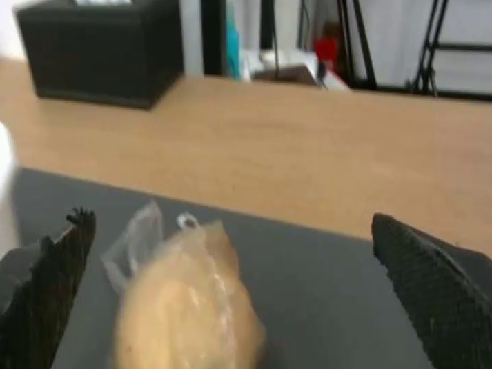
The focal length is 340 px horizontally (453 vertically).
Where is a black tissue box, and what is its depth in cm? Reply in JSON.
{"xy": [101, 44], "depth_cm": 43.1}
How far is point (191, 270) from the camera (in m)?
0.153
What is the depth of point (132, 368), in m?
0.151
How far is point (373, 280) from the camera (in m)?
0.222
